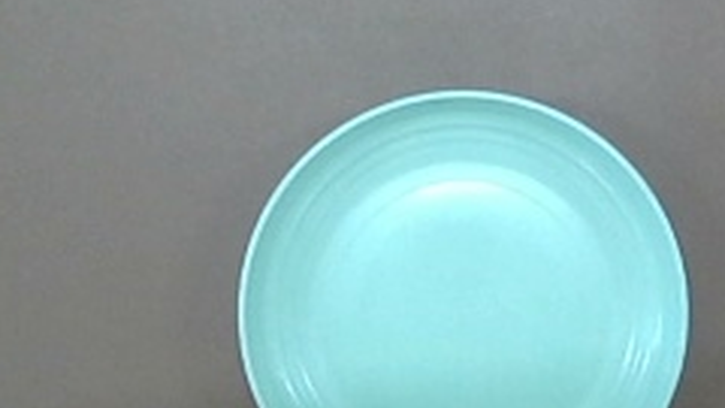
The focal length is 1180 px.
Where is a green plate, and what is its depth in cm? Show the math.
Location: (460, 318)
Edge pixels: (240, 314), (690, 314)
Size in pixels = 690 - 240 = 450 px
True size ≈ 19.7 cm
Depth = focal length * true size / size in pixels = 1180 * 19.7 / 450 = 51.7 cm
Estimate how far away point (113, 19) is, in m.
0.515
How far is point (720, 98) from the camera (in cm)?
52.8
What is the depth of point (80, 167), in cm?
52.4
